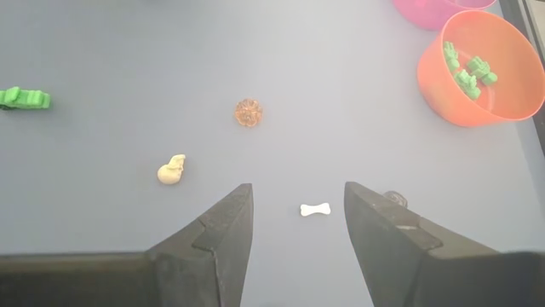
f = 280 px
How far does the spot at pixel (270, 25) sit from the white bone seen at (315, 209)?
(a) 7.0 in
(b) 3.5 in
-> (a)
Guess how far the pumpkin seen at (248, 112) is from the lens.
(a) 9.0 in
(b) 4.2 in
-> (a)
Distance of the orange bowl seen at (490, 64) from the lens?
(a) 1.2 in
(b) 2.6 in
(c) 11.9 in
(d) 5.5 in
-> (c)
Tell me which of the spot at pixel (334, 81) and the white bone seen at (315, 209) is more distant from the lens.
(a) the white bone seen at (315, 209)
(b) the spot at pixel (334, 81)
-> (b)
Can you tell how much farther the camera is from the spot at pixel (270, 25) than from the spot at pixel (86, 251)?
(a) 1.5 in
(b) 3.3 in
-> (b)
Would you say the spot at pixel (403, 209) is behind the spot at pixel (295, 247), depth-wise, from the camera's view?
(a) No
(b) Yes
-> (a)
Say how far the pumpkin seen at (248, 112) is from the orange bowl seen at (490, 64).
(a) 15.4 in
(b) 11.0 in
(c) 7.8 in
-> (b)
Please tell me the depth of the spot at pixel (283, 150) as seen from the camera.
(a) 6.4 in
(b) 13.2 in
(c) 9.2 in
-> (c)
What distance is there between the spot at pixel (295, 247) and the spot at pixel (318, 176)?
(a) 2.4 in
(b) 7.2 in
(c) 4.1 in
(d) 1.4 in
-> (a)
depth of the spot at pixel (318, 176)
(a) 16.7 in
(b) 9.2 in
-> (b)
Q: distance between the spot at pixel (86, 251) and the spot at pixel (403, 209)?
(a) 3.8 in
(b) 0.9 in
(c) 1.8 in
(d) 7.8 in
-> (d)
